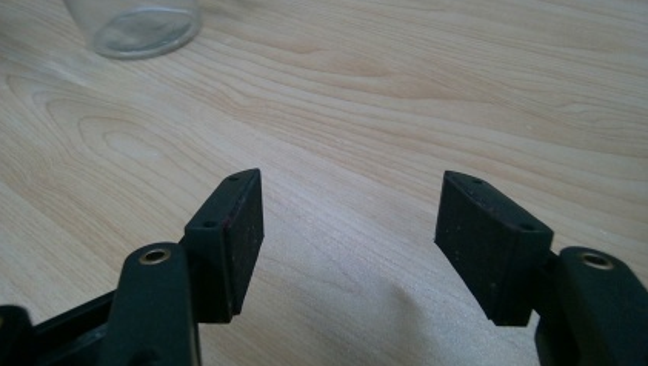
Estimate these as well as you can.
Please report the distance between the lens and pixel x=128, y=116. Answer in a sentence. Measured from the camera, pixel x=128, y=116 is 182 millimeters away.
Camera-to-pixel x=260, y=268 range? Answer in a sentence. The estimated depth of pixel x=260, y=268 from the camera is 126 millimeters.
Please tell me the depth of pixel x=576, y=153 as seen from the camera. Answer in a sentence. Pixel x=576, y=153 has a depth from the camera of 162 millimeters.
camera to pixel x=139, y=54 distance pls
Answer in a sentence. Along the camera's viewing axis, pixel x=139, y=54 is 219 millimeters out.
